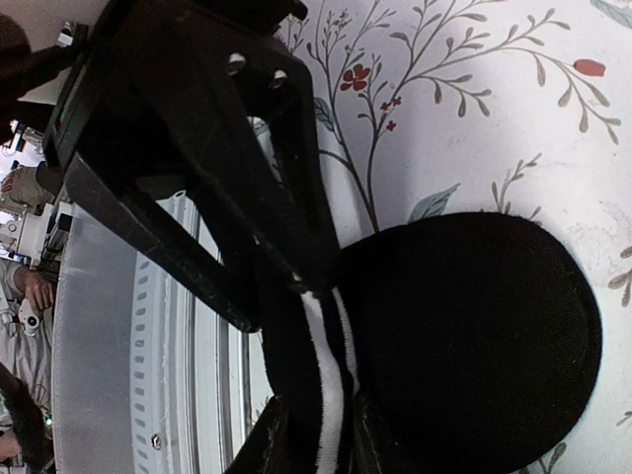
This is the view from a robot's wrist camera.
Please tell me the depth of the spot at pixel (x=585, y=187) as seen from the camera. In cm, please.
About 7.2 cm.

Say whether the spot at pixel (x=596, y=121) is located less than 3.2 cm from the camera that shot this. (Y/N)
N

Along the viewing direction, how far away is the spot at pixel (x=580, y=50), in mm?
The camera is 77 mm from the spot at pixel (x=580, y=50).

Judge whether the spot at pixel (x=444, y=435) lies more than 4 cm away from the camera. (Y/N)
Y

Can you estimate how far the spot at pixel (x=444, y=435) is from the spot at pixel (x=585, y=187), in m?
Close to 0.078 m.

